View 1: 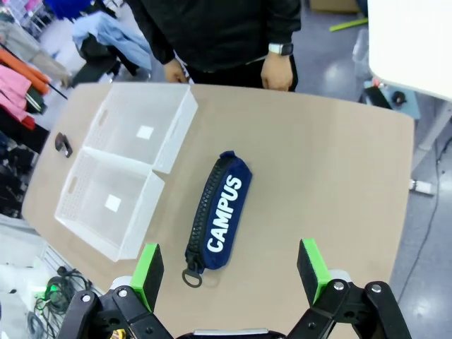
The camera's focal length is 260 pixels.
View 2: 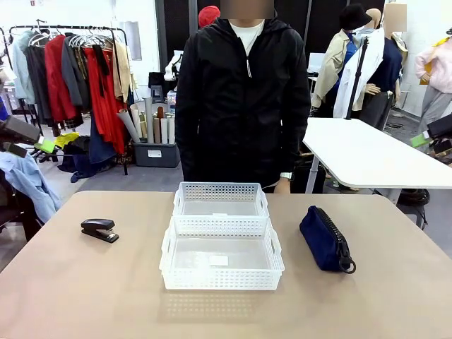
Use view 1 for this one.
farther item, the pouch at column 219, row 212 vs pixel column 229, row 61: pixel column 229, row 61
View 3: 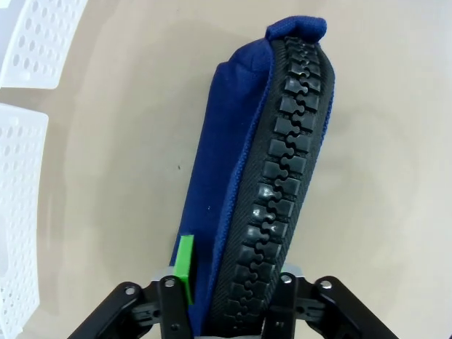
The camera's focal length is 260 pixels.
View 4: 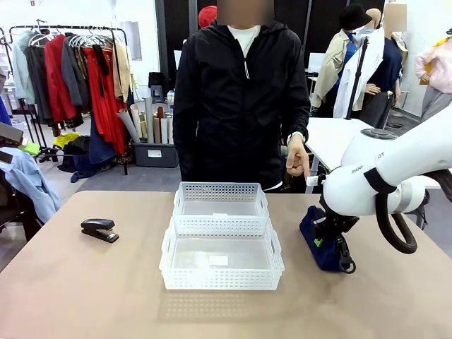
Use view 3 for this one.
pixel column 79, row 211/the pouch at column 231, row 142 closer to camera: the pouch at column 231, row 142
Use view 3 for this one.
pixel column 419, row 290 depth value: 7.8 inches
